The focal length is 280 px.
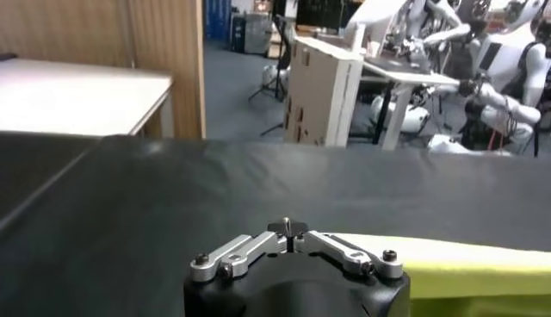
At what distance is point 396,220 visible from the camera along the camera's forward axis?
0.420m

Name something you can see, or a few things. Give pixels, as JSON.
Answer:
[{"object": "shirt", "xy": [482, 262]}]

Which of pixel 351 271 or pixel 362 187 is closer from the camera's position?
pixel 351 271

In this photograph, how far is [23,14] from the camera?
1075 millimetres

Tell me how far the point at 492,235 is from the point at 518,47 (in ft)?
5.920

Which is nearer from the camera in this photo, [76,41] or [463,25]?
[76,41]

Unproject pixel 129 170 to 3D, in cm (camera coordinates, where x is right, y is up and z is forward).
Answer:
(-24.1, -1.9, 46.3)

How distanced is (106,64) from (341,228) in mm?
1276

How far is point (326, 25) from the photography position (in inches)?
80.62

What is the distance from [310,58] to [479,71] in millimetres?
1232

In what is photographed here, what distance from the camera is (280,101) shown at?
3.515m

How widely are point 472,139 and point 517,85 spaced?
0.462 m

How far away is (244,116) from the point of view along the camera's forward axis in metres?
2.945

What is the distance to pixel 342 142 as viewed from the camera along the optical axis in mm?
1334

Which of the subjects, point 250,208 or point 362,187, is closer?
point 250,208

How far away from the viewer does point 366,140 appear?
269.3 cm

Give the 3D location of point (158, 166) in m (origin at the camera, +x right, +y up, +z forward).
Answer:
(-0.200, -0.012, 0.482)

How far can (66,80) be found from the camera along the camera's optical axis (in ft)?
2.869
